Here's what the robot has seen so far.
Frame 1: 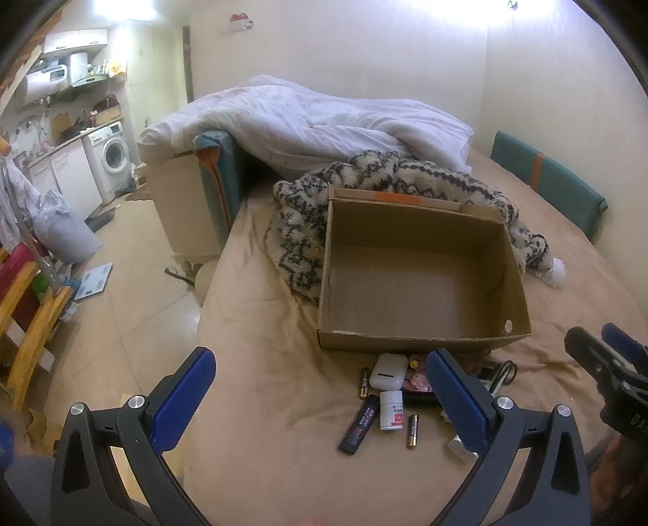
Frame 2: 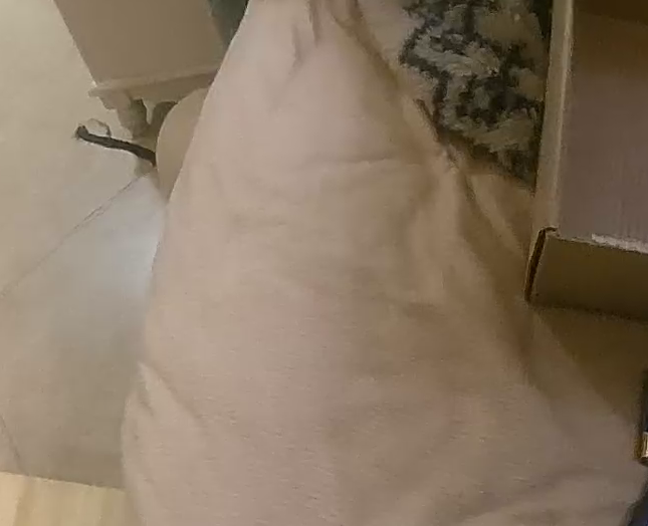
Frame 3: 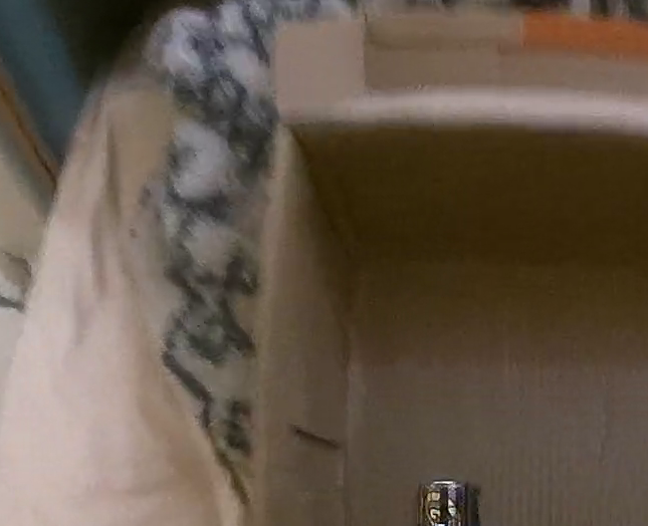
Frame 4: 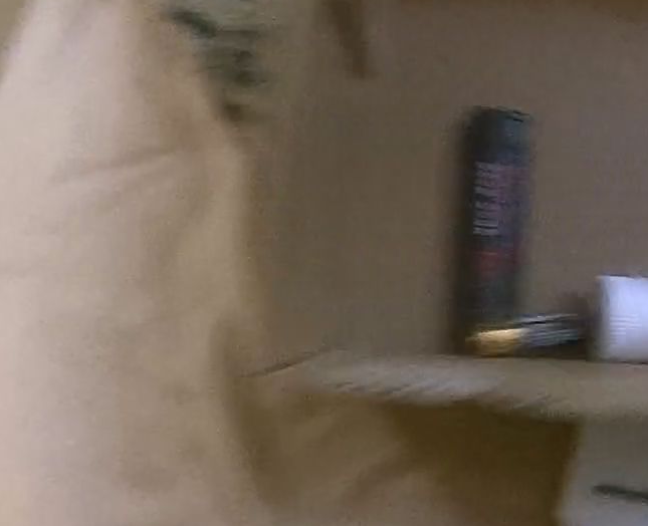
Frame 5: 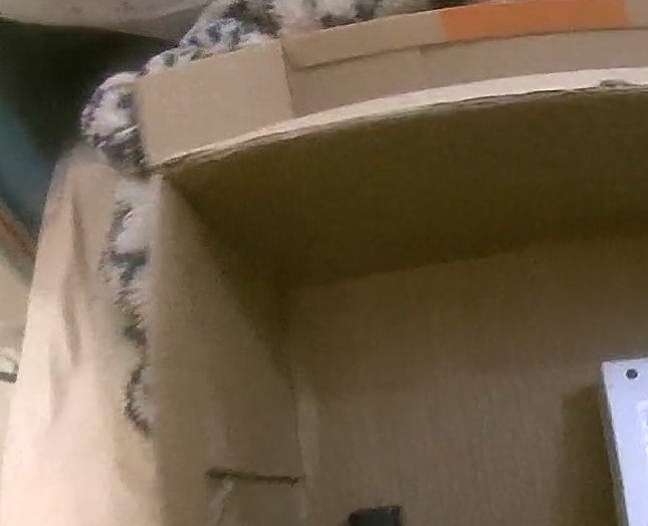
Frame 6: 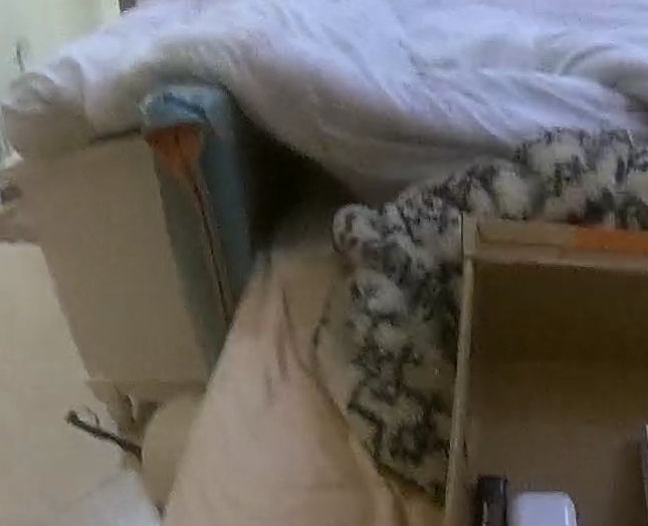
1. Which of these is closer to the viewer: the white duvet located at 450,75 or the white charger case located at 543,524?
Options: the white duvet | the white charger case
the white charger case
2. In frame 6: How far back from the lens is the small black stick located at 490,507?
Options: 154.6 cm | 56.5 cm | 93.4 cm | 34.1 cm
34.1 cm
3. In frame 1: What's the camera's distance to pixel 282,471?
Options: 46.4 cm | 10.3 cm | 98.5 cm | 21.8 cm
21.8 cm
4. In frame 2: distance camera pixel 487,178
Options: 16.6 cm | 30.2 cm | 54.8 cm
30.2 cm
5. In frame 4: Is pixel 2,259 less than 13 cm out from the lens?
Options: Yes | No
No
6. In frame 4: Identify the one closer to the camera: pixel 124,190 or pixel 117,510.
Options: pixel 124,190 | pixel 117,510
pixel 117,510
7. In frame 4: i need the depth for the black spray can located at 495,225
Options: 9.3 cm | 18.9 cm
18.9 cm
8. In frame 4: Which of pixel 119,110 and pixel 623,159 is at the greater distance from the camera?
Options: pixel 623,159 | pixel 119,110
pixel 119,110
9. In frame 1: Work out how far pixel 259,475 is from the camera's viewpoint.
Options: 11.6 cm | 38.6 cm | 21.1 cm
21.1 cm
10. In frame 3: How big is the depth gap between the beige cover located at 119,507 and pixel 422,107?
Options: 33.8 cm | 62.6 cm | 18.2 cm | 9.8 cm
9.8 cm
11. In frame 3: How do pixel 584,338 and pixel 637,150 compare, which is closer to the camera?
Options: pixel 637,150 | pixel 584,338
pixel 637,150
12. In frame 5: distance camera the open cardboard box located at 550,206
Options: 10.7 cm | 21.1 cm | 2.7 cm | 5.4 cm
21.1 cm
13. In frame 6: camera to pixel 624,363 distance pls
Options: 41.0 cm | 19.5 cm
41.0 cm
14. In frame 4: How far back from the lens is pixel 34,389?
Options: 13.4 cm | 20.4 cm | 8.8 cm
20.4 cm
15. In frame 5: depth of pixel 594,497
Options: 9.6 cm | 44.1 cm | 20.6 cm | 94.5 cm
20.6 cm
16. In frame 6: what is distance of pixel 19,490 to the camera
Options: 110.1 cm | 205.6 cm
110.1 cm
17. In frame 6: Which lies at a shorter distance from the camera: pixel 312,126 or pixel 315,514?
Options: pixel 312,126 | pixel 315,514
pixel 315,514
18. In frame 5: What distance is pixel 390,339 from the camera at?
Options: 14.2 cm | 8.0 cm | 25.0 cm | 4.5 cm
25.0 cm
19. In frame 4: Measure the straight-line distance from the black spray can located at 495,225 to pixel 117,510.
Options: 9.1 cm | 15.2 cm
15.2 cm
